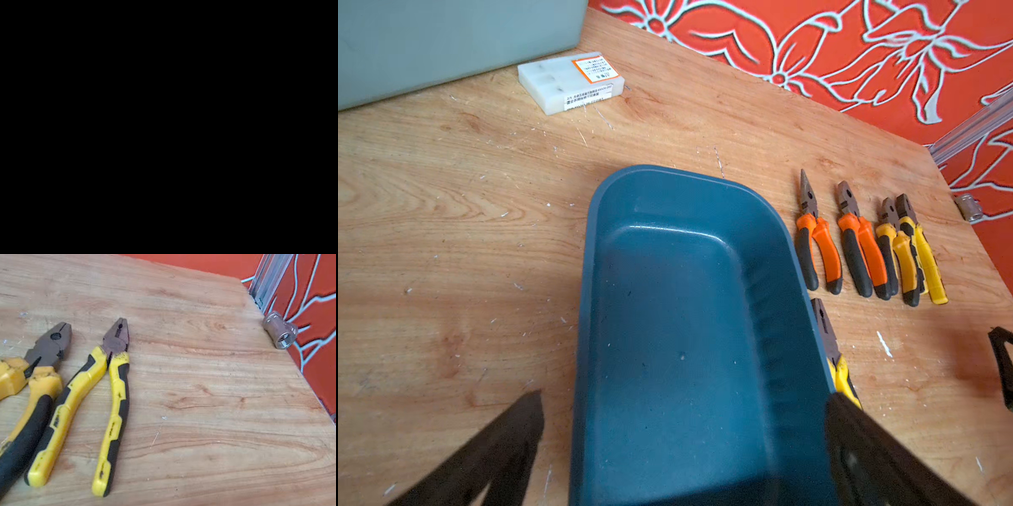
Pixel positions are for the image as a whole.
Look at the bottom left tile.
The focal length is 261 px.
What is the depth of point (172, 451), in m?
0.21
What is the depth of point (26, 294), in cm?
27.9
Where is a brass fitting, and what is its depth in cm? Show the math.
Position in the image: (281, 330)
Edge pixels: (266, 316), (293, 343)
Apparent span = √((293 - 266)² + (343 - 316)²) = 38 px
True span ≈ 5.1 cm
Depth = focal length · true span / apparent span = 261 · 5.1 / 38 = 35.0 cm
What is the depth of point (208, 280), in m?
0.43
